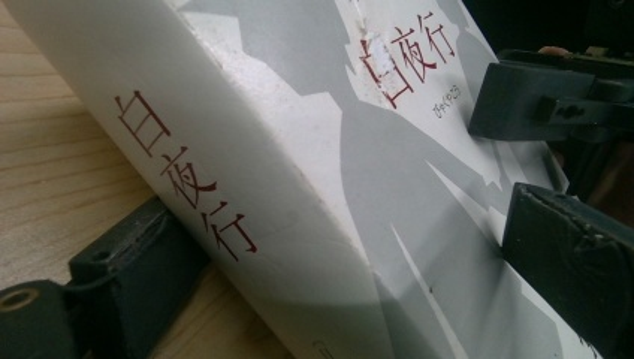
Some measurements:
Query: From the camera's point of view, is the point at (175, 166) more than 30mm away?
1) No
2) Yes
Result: 2
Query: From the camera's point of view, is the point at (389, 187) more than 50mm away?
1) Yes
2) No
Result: 1
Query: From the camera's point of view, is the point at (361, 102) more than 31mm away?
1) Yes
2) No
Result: 1
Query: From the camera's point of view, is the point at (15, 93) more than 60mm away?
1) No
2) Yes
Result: 2
